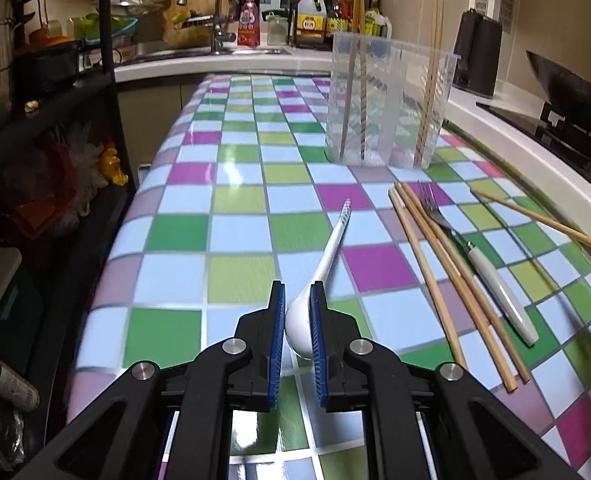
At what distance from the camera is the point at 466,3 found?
2.350 feet

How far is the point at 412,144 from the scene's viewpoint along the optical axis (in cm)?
33.2

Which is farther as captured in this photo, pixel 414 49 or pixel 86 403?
pixel 414 49

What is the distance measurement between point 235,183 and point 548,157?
1.510 feet

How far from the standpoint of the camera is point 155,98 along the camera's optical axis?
2.502 ft

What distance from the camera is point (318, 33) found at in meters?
1.02

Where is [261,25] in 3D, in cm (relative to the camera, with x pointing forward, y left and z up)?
(111.8, 16.6, 100.7)

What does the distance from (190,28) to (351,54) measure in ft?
3.64

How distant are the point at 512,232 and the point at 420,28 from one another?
3.158 feet

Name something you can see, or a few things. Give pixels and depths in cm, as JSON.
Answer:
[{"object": "checkered tabletop", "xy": [241, 234], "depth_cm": 23.5}]

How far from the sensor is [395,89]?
0.29 metres

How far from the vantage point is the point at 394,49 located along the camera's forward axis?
0.25 m

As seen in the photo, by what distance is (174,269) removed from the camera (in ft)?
0.65

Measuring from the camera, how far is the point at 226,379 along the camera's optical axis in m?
0.07

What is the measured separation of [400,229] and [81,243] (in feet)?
2.51

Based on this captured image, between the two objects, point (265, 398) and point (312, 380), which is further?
point (312, 380)

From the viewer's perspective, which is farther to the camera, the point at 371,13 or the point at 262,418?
the point at 371,13

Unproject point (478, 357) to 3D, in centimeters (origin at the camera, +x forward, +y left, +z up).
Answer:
(15.6, -11.9, -8.0)
